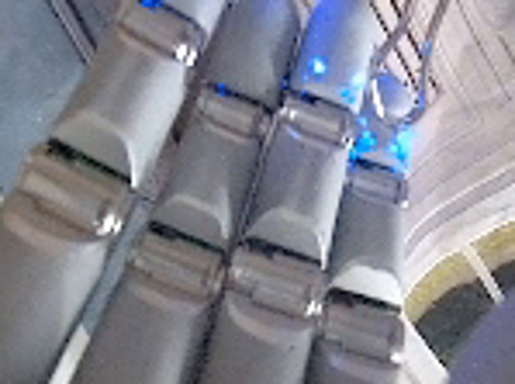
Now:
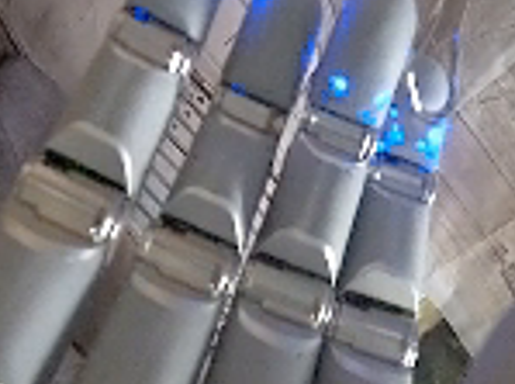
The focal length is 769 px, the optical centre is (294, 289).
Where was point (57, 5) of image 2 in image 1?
out of view
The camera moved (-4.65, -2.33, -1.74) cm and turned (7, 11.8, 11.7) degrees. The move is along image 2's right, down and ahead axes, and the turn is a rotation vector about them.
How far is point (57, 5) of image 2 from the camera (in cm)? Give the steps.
Same point in image 1: out of view, so can't triangulate
Depth ≈ 55.2 cm
